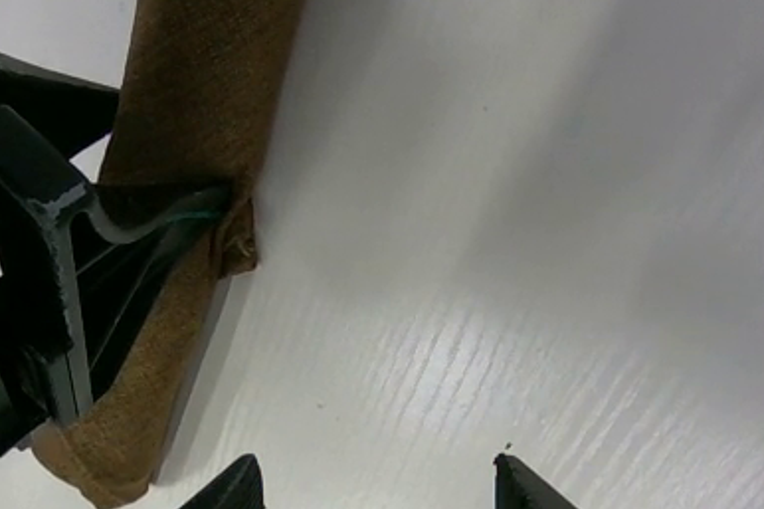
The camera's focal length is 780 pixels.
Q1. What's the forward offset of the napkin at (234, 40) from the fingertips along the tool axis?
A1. about 11.9 centimetres

